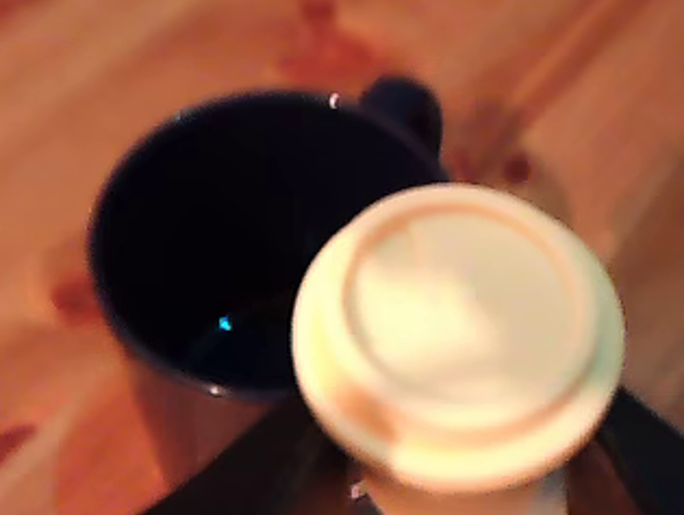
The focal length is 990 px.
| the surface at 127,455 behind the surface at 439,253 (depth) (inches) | 7 |
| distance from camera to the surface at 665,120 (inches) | 14 |
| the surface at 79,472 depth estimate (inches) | 11 |
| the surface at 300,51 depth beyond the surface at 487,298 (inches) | 11 |
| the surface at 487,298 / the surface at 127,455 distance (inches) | 8 |
